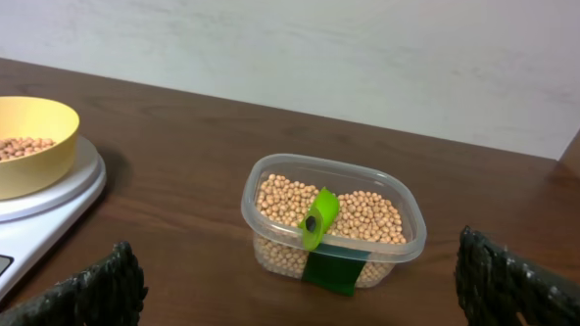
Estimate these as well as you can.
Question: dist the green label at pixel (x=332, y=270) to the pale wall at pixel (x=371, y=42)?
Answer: 0.427 meters.

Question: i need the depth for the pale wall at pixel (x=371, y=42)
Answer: 0.551 meters.

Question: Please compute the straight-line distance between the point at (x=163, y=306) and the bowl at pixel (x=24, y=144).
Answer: 0.211 meters.

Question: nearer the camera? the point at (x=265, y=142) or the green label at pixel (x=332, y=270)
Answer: The green label at pixel (x=332, y=270).

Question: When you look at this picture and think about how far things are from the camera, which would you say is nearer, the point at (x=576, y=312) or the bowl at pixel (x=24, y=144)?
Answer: The point at (x=576, y=312).

